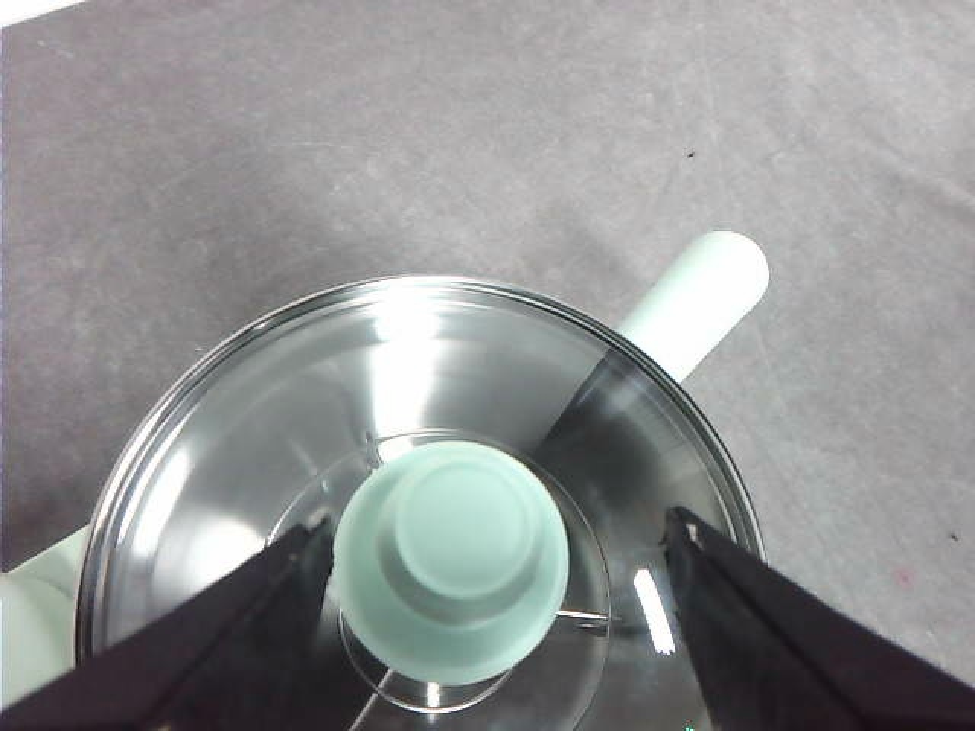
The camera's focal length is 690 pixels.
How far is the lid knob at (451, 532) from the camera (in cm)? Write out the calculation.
Actual span ≈ 4.6 cm
Endpoints: (451, 442), (451, 687)
Apparent span = 687 − 442 = 245 px
Depth = focal length × actual span ÷ apparent span = 690 × 4.6 ÷ 245 = 13.0 cm
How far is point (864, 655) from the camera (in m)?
0.076
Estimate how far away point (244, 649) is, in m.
0.090
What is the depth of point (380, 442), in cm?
18.7
